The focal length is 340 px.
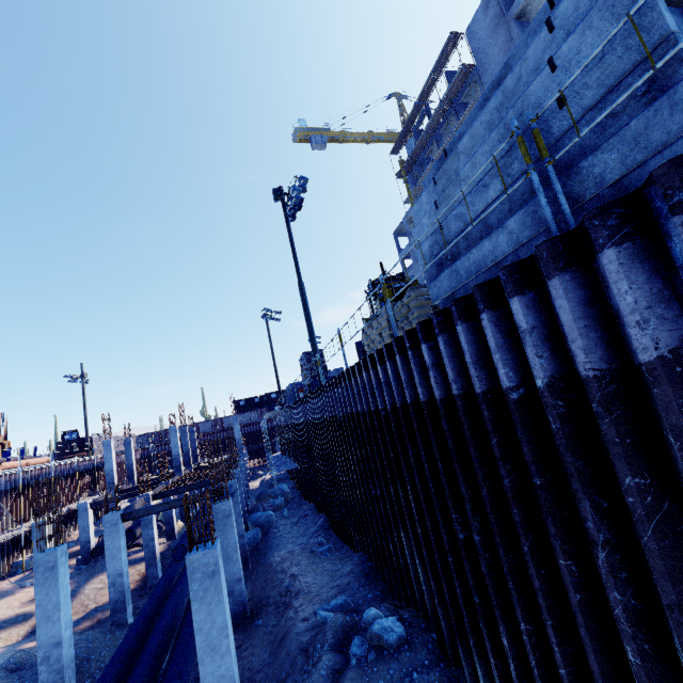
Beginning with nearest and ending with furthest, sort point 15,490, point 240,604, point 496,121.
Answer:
point 496,121 < point 240,604 < point 15,490

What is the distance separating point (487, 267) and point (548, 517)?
3.10 metres

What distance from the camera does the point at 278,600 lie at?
36.9 ft

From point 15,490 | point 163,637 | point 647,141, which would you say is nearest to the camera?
point 647,141

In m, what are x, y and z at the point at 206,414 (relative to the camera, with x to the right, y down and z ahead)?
(-27.87, 15.09, 70.50)

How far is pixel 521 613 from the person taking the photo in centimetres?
423

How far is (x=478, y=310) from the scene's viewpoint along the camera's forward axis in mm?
4082

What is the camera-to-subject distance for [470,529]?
17.1 ft

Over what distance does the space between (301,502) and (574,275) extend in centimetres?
2434

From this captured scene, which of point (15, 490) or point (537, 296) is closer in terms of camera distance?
point (537, 296)

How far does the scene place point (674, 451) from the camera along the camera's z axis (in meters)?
2.45

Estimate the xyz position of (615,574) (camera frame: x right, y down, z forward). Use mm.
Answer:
(2408, 2051, 3004)

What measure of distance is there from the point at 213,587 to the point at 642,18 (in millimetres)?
9900

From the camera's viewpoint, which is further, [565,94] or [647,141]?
[565,94]

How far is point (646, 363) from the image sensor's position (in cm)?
249

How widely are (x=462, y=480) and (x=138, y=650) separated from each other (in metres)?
11.0

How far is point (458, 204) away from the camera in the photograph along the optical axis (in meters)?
5.16

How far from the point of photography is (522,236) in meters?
4.12

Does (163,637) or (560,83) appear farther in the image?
(163,637)

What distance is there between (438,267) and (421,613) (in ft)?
23.6

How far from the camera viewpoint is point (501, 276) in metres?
3.70

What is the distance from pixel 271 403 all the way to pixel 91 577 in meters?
46.2

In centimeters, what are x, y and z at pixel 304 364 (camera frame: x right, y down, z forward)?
(-220, 137, 2038)
